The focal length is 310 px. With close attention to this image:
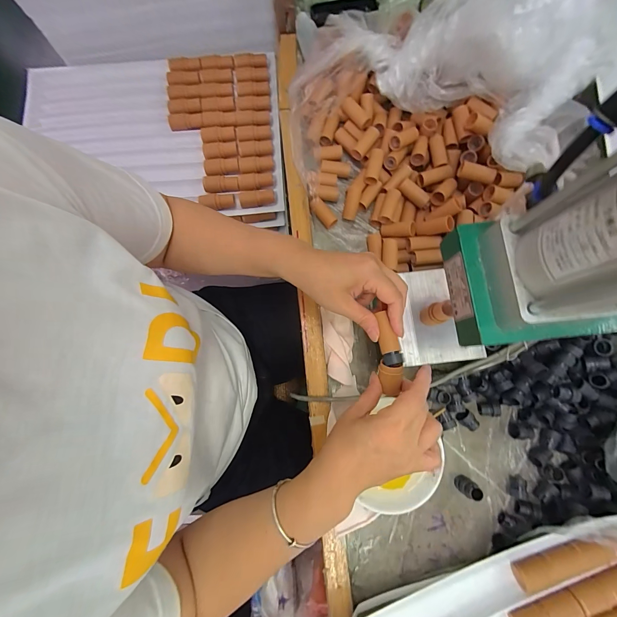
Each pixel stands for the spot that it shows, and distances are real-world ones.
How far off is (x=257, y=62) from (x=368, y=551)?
2.556ft

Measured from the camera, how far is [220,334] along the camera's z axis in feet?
1.360

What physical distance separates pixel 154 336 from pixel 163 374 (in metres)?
0.031

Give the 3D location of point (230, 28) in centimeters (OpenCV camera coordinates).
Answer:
(-14.1, -51.1, 56.2)

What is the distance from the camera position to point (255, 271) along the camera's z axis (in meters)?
0.354

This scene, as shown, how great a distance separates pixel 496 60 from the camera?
38.5 cm

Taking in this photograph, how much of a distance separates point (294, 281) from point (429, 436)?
20.0 cm

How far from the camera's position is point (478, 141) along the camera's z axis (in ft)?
1.463

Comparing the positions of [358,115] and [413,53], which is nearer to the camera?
[413,53]

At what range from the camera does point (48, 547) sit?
165mm

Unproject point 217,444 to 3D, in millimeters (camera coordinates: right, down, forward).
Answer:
(-103, 154, 350)

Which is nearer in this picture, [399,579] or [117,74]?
[399,579]

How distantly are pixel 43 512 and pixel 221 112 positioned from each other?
575mm

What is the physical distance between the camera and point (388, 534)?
0.399 metres

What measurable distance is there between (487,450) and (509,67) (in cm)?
49.0

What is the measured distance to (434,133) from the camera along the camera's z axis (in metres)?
0.464

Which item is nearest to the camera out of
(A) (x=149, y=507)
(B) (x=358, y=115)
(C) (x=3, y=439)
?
(C) (x=3, y=439)

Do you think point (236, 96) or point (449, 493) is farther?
point (236, 96)

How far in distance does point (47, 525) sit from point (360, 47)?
58.4 cm

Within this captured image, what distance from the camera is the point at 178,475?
0.246 metres

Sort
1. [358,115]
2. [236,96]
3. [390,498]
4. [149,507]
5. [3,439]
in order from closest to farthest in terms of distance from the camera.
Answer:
[3,439] < [149,507] < [390,498] < [358,115] < [236,96]

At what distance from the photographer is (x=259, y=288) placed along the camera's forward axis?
573mm

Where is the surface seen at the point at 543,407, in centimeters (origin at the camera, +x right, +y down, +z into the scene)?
(31.2, 13.1, 40.9)
